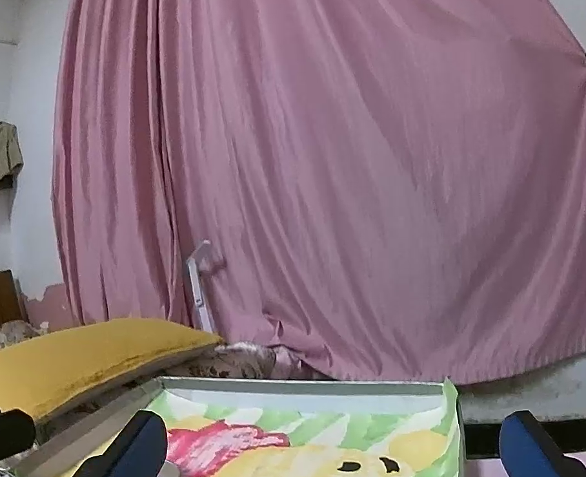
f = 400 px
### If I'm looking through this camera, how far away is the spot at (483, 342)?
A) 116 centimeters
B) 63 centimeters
A)

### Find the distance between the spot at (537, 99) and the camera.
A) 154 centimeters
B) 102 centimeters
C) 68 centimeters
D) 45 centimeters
B)

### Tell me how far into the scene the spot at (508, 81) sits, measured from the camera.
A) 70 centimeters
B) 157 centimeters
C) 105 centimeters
C)

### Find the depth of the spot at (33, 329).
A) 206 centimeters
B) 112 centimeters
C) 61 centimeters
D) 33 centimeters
A)

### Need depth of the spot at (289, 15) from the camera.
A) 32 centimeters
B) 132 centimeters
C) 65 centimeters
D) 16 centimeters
B)

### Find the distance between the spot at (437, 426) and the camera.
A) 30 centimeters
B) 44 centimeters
A)

